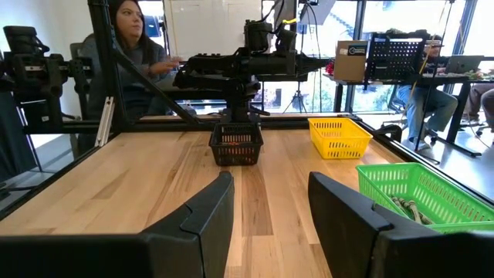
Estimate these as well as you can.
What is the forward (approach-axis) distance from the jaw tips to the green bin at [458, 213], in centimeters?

18.1 centimetres.

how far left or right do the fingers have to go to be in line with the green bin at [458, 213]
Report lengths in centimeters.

26.7 centimetres right.

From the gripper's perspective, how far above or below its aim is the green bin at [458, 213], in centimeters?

15.5 centimetres down.

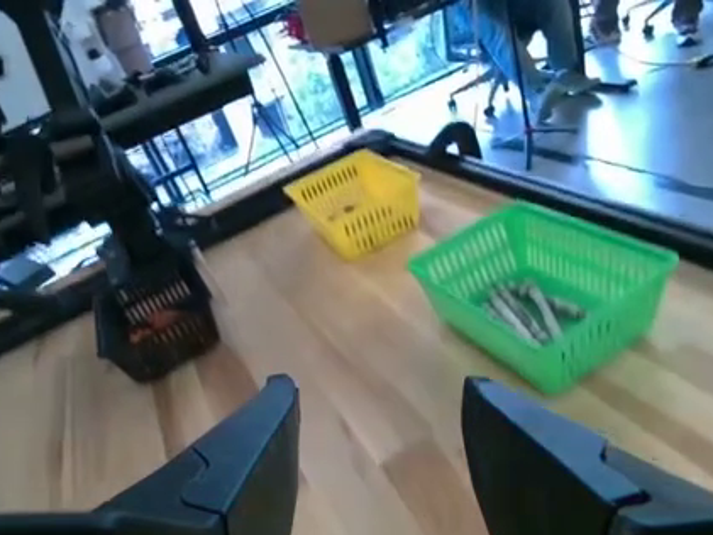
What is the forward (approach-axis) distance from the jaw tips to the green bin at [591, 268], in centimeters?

28.0 centimetres.

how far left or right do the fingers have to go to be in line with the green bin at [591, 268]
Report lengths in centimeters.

17.1 centimetres right.

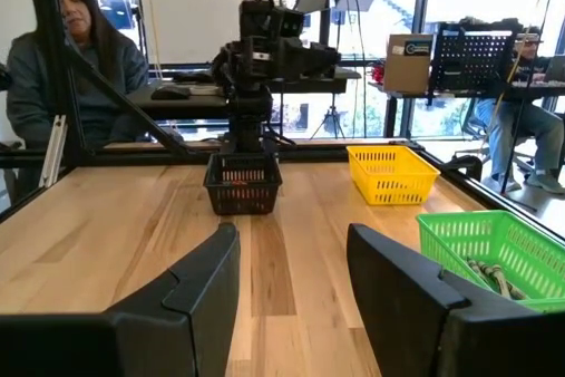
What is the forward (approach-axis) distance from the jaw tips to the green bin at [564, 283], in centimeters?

18.1 centimetres.

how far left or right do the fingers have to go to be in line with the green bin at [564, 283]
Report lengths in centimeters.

26.6 centimetres right.

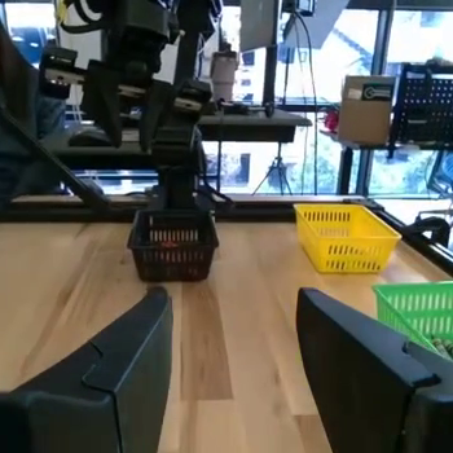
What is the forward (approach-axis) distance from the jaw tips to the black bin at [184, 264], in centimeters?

38.2 centimetres.

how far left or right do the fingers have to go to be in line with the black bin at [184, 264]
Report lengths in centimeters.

3.4 centimetres left.

